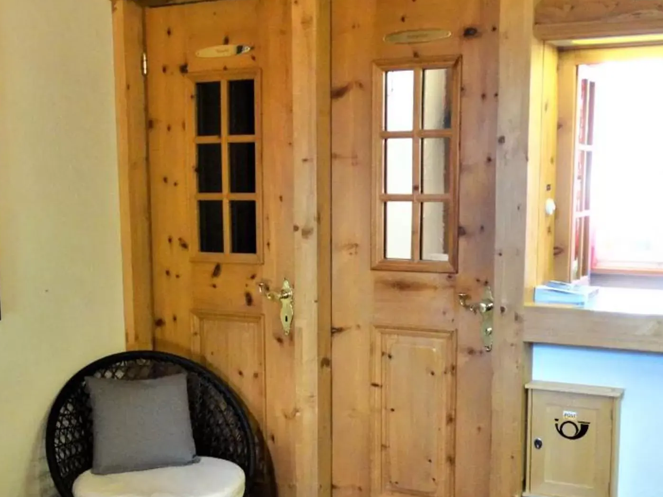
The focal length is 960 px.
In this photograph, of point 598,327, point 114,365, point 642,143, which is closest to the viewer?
point 598,327

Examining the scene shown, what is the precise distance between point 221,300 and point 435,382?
0.87 metres

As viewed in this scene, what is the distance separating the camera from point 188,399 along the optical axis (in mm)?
3422

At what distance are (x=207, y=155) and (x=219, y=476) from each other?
47.5 inches

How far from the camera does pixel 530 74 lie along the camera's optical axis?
2.98 m

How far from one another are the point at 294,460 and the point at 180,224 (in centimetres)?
99

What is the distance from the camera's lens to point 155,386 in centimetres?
330

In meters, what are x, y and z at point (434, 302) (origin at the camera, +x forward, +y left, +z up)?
(3.24, -0.34, -0.18)

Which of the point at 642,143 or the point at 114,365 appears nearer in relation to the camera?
the point at 114,365

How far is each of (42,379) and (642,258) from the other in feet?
8.44

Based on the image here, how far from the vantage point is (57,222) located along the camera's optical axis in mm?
3338

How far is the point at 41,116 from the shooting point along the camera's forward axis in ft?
10.7

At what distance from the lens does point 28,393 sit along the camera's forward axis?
10.6 feet

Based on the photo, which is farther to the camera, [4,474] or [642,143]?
[642,143]

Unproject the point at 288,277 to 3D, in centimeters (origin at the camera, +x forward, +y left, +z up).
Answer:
(341, 16, -11)

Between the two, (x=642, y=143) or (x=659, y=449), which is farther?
(x=642, y=143)

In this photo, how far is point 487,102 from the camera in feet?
10.3

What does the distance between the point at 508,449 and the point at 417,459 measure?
370 mm

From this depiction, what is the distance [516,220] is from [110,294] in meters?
1.54

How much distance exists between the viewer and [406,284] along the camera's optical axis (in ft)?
10.8

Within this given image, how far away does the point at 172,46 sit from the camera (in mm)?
3611

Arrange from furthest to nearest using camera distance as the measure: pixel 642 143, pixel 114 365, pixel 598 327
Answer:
pixel 642 143 → pixel 114 365 → pixel 598 327

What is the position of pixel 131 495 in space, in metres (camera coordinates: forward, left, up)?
(2.95, 0.63, -0.78)
